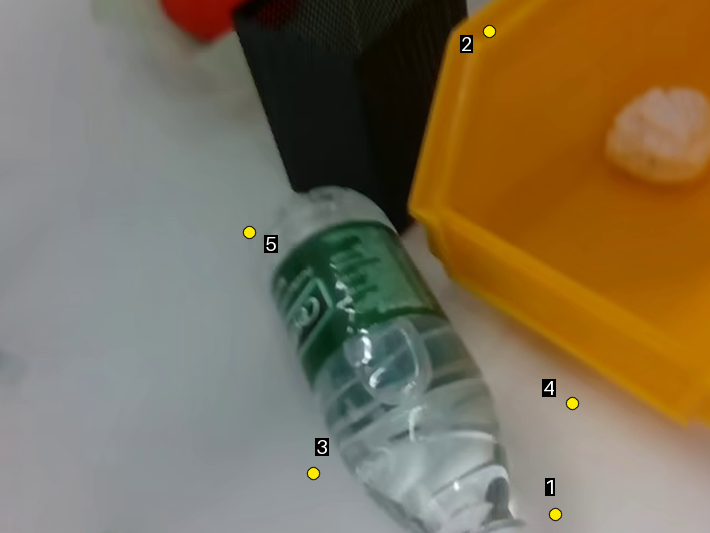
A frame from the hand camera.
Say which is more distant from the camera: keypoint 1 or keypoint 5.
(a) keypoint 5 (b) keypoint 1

a

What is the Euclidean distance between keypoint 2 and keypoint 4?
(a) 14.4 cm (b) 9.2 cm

a

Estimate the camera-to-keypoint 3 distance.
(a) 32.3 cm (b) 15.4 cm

a

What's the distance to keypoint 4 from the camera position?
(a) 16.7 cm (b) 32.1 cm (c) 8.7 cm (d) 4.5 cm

b

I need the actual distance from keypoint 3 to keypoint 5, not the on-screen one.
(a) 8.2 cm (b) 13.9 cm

b

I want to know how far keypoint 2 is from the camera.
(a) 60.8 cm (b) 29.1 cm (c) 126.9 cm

b

